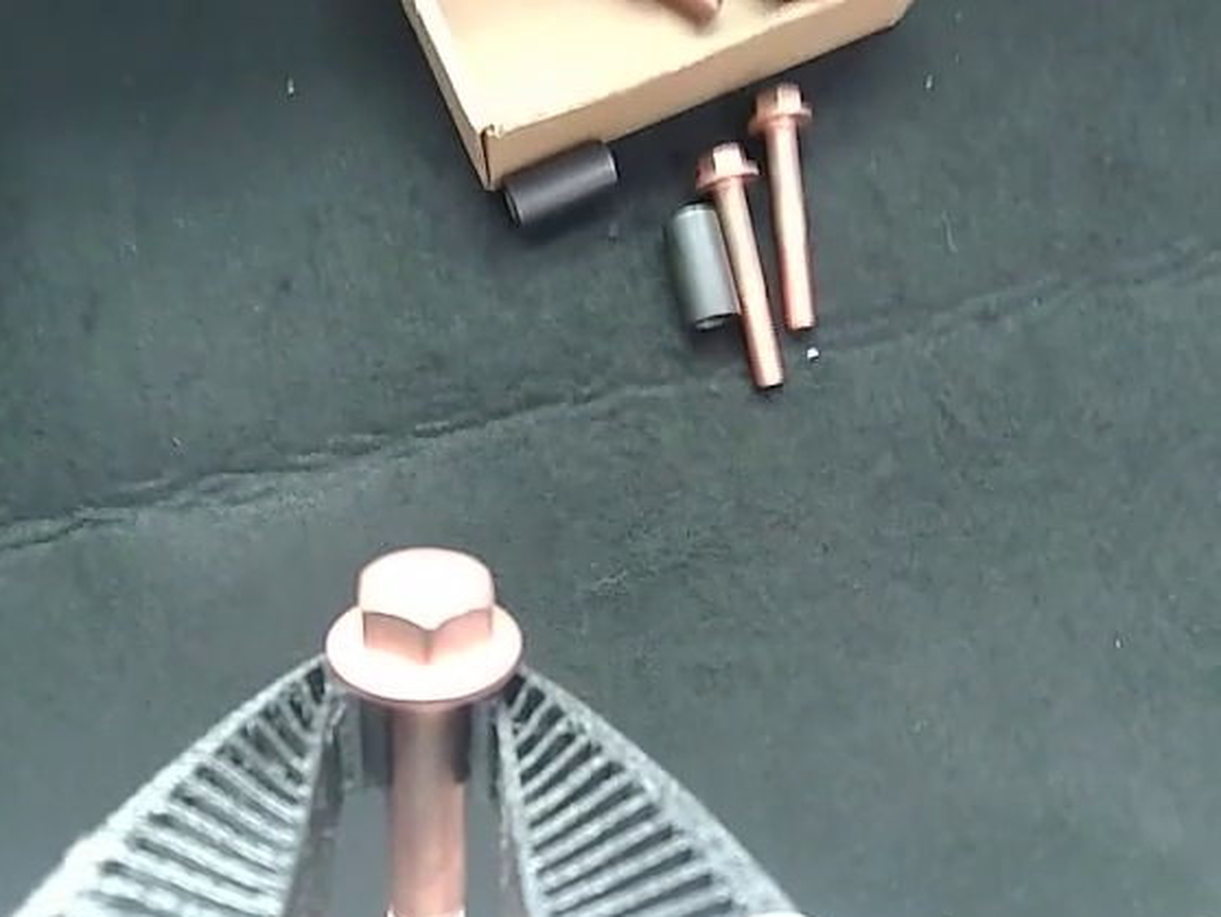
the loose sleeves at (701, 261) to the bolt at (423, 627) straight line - 9 inches
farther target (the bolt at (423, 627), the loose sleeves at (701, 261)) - the loose sleeves
